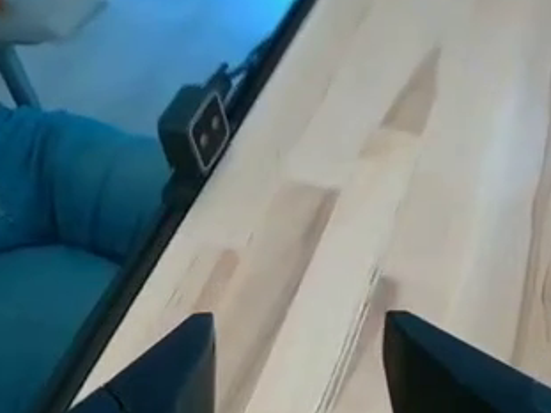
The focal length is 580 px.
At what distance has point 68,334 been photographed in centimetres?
53.5

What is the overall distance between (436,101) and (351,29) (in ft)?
0.377

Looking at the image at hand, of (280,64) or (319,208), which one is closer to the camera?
(319,208)

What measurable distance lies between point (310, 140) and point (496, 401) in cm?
36.9

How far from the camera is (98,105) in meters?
1.723

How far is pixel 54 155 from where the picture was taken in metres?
0.686

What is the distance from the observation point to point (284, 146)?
0.431m

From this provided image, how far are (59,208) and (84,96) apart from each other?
3.888ft

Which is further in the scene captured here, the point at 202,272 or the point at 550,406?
the point at 202,272

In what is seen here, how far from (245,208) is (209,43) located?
158.0cm

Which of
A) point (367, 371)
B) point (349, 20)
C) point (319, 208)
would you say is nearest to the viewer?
point (367, 371)

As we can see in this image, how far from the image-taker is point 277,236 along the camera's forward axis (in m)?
0.379

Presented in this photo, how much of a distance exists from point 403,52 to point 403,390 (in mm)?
433

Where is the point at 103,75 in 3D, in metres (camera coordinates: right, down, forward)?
(-0.545, -0.413, 1.818)

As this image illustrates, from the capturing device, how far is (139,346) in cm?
33.5

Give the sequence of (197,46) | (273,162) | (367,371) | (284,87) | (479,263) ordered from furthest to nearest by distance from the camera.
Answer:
1. (197,46)
2. (284,87)
3. (273,162)
4. (479,263)
5. (367,371)

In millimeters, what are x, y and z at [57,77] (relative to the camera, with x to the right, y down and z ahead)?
(-699, -413, 1832)

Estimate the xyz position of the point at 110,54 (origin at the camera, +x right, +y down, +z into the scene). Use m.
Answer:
(-0.541, -0.497, 1.886)

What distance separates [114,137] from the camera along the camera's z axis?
2.316 feet

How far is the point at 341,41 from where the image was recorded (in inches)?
19.88

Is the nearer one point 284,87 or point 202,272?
point 202,272

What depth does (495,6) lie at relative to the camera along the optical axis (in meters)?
0.519

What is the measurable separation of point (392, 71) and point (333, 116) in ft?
0.225
